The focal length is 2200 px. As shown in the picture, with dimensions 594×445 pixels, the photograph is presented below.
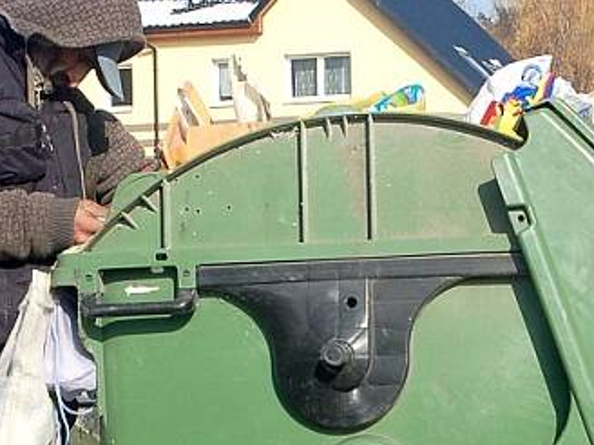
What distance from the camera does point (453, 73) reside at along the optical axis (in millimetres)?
60175

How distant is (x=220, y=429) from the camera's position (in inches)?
184

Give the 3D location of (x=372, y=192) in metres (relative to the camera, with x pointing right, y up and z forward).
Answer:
(0.16, 0.06, 4.71)

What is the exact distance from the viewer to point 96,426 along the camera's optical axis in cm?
494

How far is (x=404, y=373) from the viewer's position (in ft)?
15.2

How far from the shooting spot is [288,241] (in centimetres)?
474

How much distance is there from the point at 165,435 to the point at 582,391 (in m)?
0.90

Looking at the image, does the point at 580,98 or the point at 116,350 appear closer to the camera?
the point at 116,350

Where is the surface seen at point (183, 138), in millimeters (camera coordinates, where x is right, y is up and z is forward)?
(-275, 204, 5380)

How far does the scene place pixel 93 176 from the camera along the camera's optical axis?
19.2 feet

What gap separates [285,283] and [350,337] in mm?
191

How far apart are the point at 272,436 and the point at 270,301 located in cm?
29

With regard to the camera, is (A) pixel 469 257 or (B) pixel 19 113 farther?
(B) pixel 19 113

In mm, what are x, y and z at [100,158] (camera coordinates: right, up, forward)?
(-522, 170, 5887)

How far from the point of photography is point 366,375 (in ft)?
15.1

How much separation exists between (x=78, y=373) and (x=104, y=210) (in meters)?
0.49

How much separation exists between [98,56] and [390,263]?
4.49 feet

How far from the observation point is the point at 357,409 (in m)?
4.61

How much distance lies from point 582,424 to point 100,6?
184 centimetres

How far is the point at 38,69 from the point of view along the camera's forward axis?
5.77m

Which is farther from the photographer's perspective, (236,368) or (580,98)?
(580,98)
